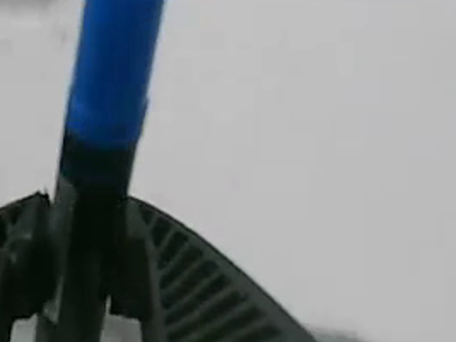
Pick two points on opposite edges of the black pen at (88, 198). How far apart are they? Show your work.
Real span ≈ 1.1 cm
Opposite edges: (56, 193), (123, 204)
Apparent span = √((123 - 56)² + (204 - 193)²) = 68 px
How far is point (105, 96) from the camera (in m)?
0.110
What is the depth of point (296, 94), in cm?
44.0
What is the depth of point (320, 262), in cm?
44.2
